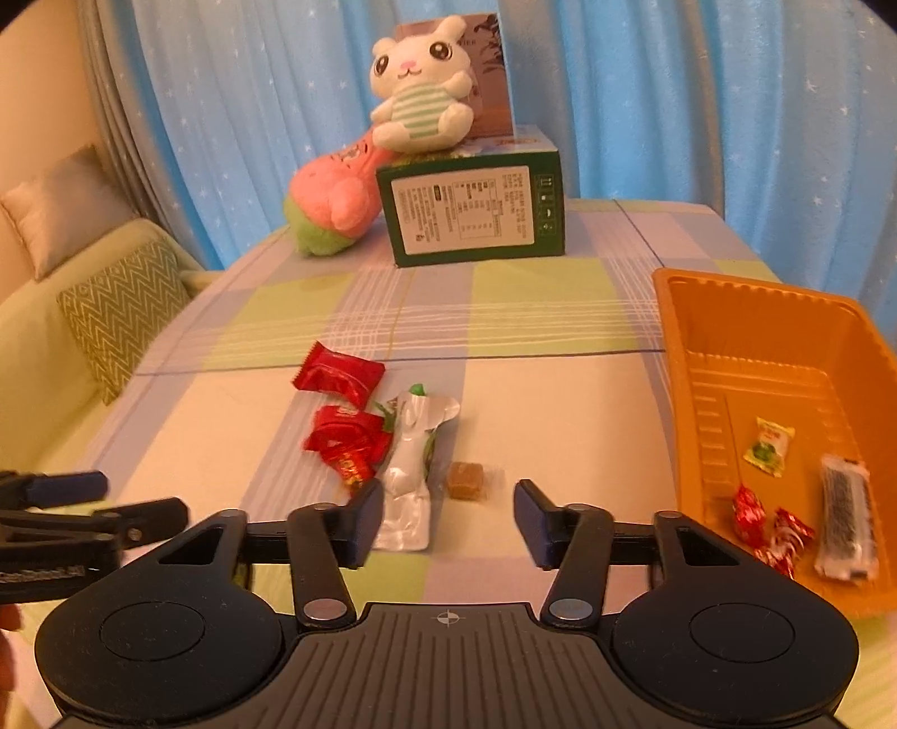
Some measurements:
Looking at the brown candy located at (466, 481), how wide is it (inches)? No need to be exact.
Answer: approximately 1 inch
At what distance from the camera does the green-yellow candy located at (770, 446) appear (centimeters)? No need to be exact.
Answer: approximately 22 centimeters
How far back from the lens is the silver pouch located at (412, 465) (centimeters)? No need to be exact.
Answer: approximately 25 centimeters
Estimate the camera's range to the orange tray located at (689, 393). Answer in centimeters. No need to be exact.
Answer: approximately 20 centimeters
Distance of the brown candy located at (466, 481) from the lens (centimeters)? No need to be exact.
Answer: approximately 25 centimeters
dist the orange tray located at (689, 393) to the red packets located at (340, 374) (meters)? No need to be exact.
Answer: approximately 0.24 meters
